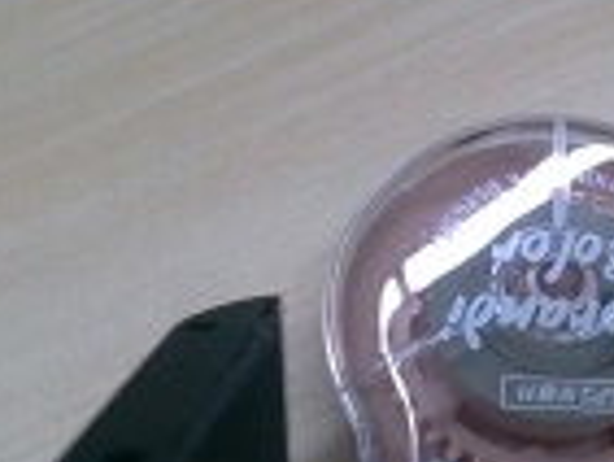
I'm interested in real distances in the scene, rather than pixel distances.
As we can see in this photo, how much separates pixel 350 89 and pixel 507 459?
0.07 metres

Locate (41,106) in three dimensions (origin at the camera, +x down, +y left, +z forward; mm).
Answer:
(-17, 37, 147)

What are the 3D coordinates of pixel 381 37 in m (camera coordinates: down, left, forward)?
(-0.029, -0.012, 0.147)

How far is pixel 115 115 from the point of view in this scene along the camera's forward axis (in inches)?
5.69

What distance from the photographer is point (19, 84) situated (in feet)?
0.49

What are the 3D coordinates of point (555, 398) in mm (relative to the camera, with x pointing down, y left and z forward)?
(17, -26, 95)

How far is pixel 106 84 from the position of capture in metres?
0.15

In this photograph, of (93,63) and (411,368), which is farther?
(93,63)

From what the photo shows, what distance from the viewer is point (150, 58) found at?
150mm

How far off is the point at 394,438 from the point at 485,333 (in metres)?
0.01

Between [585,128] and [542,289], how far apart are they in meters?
0.02

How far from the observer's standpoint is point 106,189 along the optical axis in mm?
137

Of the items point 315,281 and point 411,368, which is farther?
point 315,281

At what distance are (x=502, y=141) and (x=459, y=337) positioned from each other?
1.04 inches

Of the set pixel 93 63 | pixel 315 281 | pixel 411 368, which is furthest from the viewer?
pixel 93 63

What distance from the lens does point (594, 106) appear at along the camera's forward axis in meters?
0.13

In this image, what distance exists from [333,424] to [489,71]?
0.195 feet

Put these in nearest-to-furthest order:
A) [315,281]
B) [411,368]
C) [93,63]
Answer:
[411,368], [315,281], [93,63]

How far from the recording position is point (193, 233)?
0.429 feet

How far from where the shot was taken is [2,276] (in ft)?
0.43

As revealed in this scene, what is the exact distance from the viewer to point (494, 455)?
0.09 meters

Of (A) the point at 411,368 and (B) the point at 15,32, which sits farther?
(B) the point at 15,32
